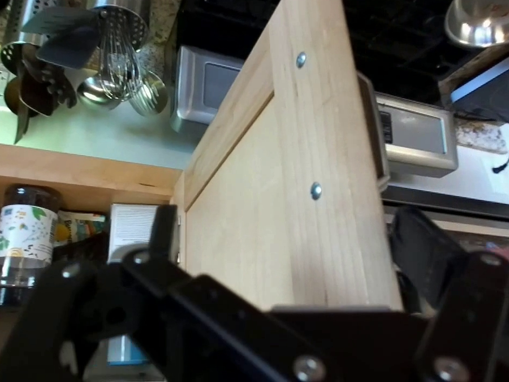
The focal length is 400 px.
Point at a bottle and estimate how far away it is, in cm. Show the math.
Pixel: (28, 217)
Endpoints: (12, 306), (35, 186)
Apparent size = √((35 − 12)² + (306 − 186)²) = 122 px
Actual size ≈ 14.3 cm
Depth = focal length × actual size ÷ apparent size = 400 × 14.3 ÷ 122 = 46.9 cm
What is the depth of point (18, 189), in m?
0.490
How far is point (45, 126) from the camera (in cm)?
82.9
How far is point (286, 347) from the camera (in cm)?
7.3
